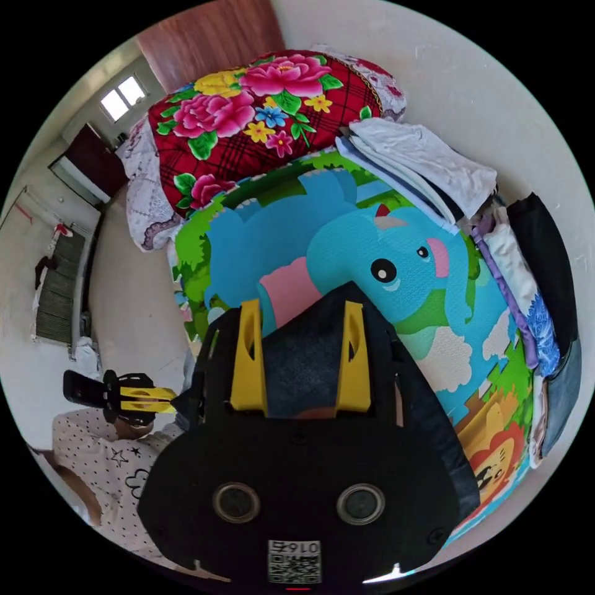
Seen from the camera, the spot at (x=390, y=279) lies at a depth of 35 centimeters.
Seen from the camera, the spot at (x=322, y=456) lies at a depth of 4 centimeters.
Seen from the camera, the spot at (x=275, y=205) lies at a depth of 43 centimeters.
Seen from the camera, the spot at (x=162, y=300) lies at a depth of 132 centimeters.
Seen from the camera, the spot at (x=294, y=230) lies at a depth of 41 centimeters.
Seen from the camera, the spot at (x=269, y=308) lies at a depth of 36 centimeters.
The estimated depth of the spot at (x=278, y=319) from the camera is 36 centimeters.
